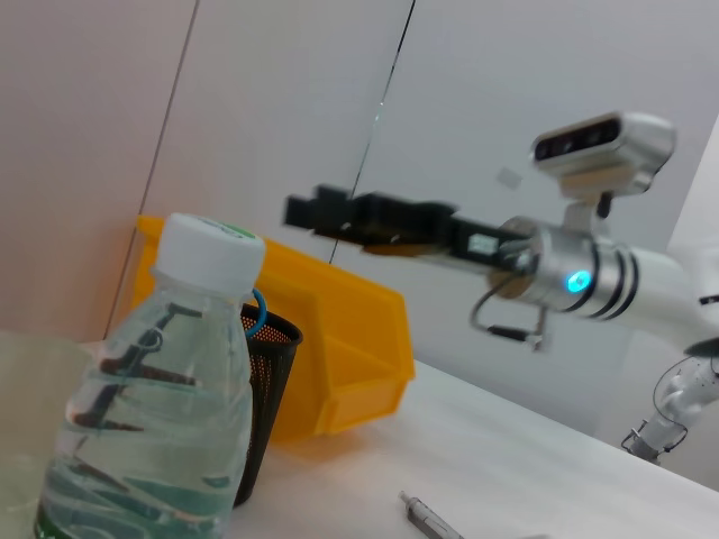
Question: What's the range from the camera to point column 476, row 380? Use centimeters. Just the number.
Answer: 89.5

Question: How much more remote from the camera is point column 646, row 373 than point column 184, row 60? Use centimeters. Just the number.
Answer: 178.2

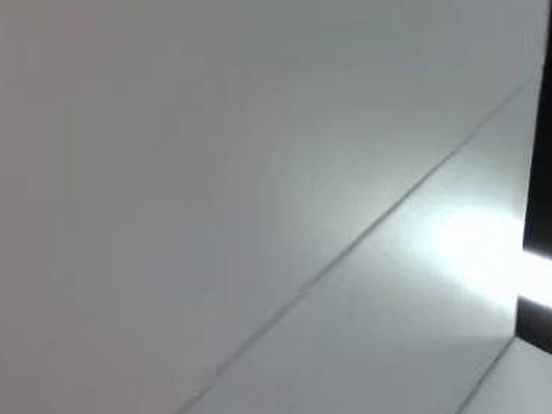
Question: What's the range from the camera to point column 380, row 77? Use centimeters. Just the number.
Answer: 72.0

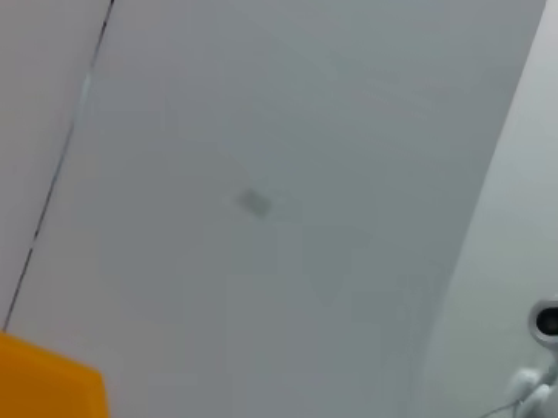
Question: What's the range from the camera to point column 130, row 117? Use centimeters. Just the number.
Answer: 93.6

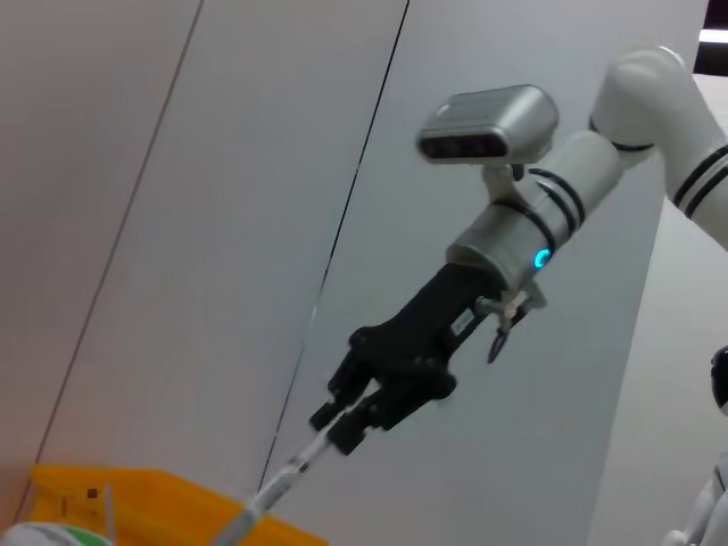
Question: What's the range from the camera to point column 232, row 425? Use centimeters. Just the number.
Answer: 82.5

